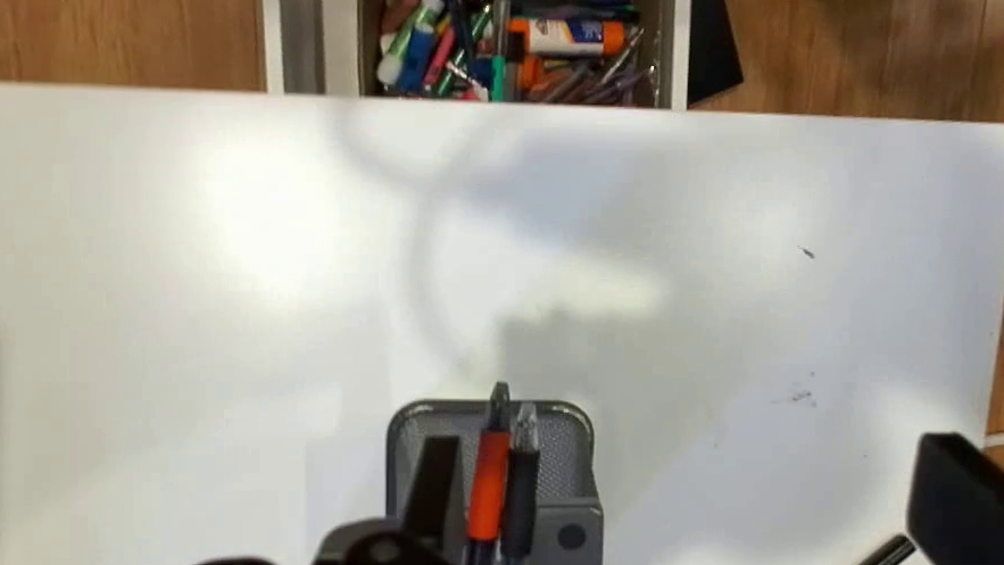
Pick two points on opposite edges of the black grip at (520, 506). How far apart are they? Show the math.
Real size ≈ 3.7 cm
Edge pixels: (515, 556), (526, 452)
Apparent size = √((526 − 515)² + (556 − 452)²) = 105 px
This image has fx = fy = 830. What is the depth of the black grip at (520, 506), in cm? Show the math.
Distance from the camera = focal length × real size / apparent size = 830 × 3.7 / 105 = 29.2 cm
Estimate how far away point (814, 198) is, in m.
0.40
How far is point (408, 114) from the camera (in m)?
0.37
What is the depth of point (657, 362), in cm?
40.4
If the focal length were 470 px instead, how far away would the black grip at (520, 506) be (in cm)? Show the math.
Distance from the camera = focal length × real size / apparent size = 470 × 3.7 / 105 = 16.6 cm
